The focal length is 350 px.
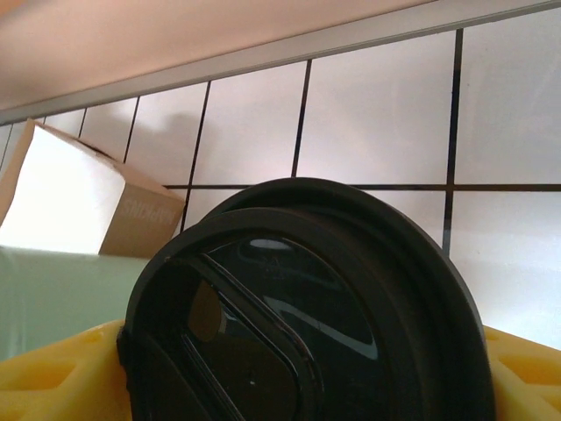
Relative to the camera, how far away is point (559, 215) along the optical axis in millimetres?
162

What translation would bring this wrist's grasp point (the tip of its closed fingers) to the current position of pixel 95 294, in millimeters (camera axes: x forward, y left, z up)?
(69, 89, -3)

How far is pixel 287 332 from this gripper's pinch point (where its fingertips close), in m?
0.026

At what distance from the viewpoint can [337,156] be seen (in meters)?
0.229

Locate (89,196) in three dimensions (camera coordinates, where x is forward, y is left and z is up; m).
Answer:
(0.288, 0.160, 0.015)

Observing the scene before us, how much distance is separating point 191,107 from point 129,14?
0.296ft

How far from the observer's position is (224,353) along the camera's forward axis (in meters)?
0.077

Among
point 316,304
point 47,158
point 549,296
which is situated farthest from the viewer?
point 47,158

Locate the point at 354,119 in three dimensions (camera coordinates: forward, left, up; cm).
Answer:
(22.8, -4.9, 6.2)

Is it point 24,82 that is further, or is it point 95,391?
point 24,82

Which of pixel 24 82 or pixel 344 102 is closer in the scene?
pixel 344 102

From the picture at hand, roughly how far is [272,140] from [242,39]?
0.104m

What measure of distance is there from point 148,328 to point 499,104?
201 mm

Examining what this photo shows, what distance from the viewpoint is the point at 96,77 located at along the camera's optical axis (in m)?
0.404

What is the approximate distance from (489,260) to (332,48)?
0.580ft

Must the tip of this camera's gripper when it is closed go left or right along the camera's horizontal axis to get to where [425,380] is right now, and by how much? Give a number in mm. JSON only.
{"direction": "right", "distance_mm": 22}

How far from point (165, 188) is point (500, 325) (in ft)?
0.848

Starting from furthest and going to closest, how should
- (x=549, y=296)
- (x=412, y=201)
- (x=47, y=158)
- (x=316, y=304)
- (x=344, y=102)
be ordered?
(x=47, y=158)
(x=344, y=102)
(x=412, y=201)
(x=549, y=296)
(x=316, y=304)

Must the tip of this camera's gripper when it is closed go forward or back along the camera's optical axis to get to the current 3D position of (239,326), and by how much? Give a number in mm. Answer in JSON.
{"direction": "back", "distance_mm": 17}

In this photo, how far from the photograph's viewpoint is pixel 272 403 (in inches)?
2.76

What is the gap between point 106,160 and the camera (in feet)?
0.974

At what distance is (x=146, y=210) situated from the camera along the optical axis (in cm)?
26.3

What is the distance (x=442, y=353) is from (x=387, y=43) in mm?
219

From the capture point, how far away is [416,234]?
2.62 inches

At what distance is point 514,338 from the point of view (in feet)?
0.253

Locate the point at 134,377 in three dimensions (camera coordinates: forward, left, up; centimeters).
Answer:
(8.7, 3.7, -4.1)

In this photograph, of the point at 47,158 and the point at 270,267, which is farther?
the point at 47,158
